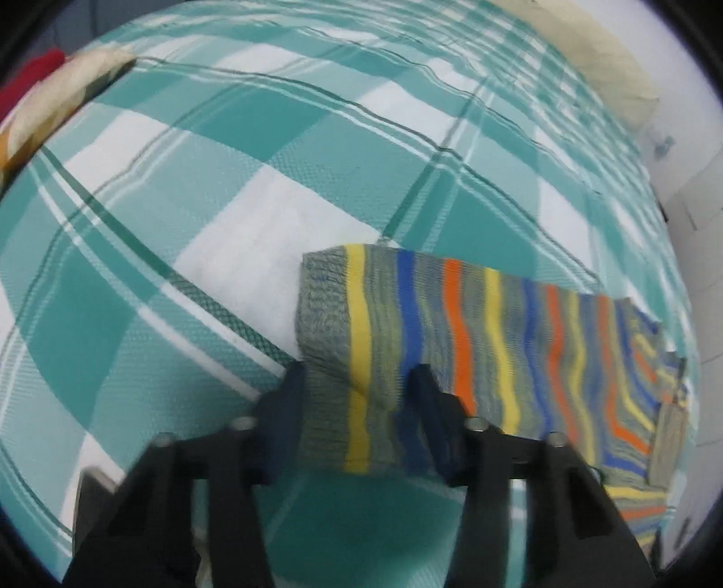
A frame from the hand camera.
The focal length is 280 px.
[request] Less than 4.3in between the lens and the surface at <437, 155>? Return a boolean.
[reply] False
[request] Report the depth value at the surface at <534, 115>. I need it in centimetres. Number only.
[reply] 30.1
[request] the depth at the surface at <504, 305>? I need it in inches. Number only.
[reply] 5.3
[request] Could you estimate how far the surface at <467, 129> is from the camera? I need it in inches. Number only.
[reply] 7.7
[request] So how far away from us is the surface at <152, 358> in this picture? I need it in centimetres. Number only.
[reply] 8.6
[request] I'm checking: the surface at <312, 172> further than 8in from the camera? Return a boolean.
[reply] False
